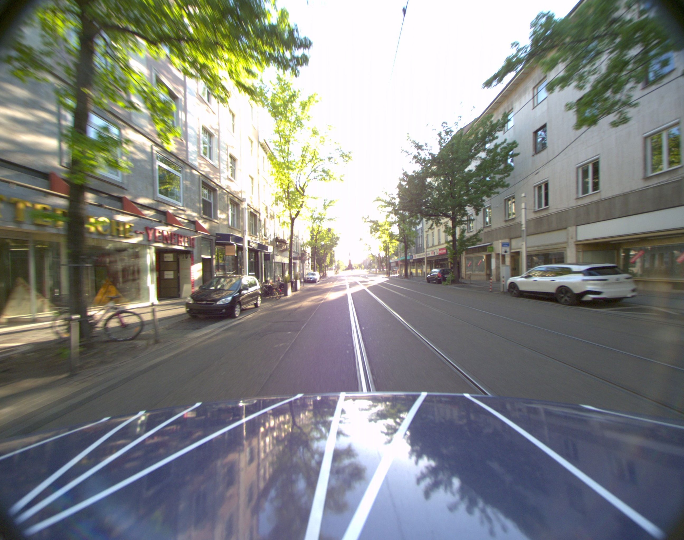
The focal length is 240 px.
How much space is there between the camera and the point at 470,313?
872cm

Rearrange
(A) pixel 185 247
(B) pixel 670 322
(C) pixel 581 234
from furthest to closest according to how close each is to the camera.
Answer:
(C) pixel 581 234 > (A) pixel 185 247 > (B) pixel 670 322

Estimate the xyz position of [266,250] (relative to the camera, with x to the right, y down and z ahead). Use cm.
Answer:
(-765, -219, 2409)

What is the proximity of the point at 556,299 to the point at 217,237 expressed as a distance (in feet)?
62.3

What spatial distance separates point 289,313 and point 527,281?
11446 millimetres

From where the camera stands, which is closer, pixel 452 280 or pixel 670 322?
pixel 670 322

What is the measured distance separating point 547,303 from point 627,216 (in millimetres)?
6339

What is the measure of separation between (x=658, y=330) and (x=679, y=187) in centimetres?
867

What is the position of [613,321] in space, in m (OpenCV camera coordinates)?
(8.18, 1.47, 7.28)

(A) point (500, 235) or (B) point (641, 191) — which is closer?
(B) point (641, 191)

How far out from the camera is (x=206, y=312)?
7711 millimetres

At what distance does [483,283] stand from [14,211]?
25977 millimetres

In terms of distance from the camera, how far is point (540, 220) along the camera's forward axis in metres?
17.3

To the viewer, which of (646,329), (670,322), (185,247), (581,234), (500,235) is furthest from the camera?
(500,235)

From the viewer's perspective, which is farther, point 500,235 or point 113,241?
point 500,235

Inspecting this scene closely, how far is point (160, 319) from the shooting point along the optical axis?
8.59 m

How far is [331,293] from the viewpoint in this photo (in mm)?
17075

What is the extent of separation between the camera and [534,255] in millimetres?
20574

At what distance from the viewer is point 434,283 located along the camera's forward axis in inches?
1025

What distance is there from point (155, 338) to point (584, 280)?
14.3 meters

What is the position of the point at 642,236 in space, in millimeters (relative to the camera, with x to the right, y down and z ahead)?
(14193, -1703, 11383)

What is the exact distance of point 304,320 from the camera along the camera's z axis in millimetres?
8127

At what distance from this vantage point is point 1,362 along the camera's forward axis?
459 cm
